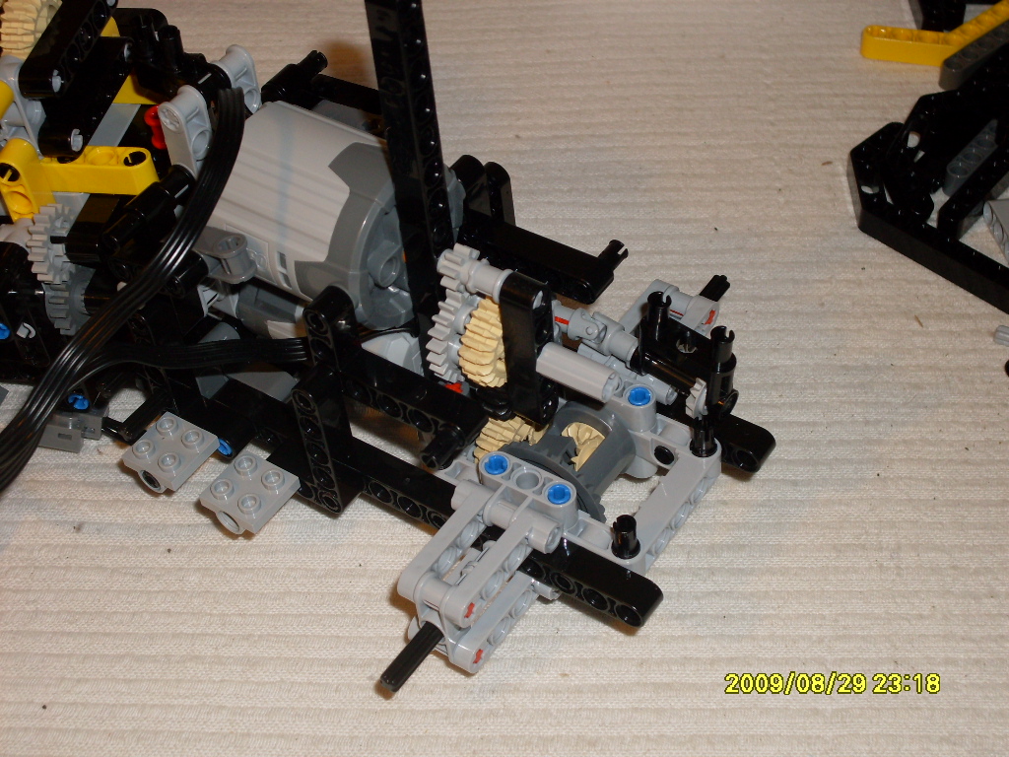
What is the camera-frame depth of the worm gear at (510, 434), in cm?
46.0
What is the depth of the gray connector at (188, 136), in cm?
44.5
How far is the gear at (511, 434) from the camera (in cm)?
46.0
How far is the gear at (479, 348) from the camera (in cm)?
43.7
